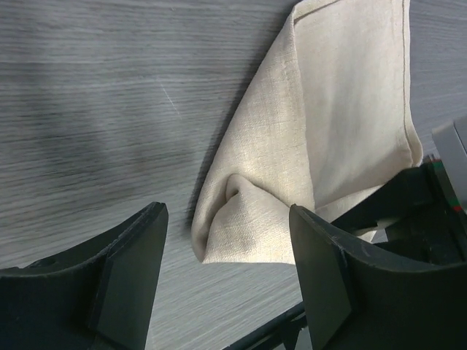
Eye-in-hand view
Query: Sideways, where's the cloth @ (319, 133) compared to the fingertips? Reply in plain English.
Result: 3.0 inches right to line up with the cloth @ (319, 133).
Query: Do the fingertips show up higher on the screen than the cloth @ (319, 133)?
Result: No.
